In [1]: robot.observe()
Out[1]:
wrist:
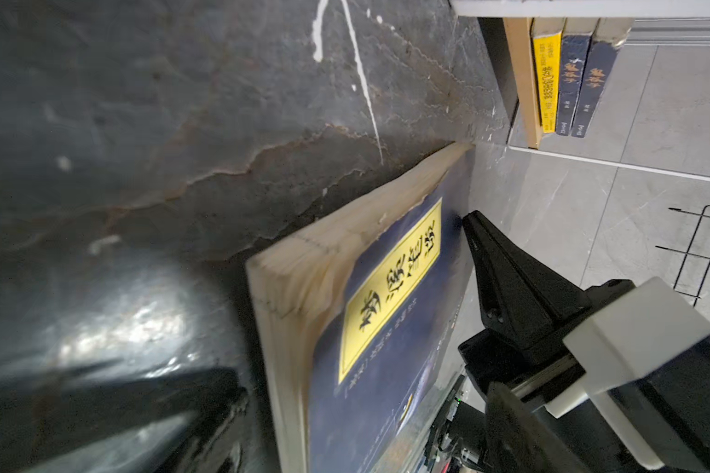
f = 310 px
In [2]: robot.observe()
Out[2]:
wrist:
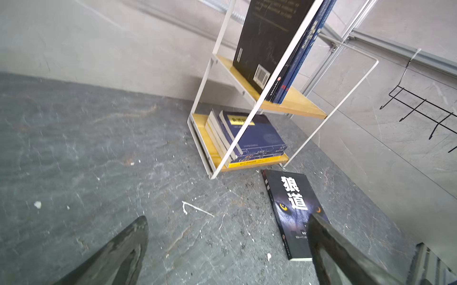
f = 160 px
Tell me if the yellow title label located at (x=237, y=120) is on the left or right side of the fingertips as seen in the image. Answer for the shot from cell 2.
Right.
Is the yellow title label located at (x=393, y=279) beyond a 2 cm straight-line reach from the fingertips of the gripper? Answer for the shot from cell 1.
Yes.
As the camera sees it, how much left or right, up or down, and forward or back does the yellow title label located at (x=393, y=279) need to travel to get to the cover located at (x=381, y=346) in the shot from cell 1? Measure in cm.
Left: 0.4 cm / down: 2.5 cm / forward: 0.8 cm.
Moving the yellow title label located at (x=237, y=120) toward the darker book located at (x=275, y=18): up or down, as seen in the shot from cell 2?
Up.
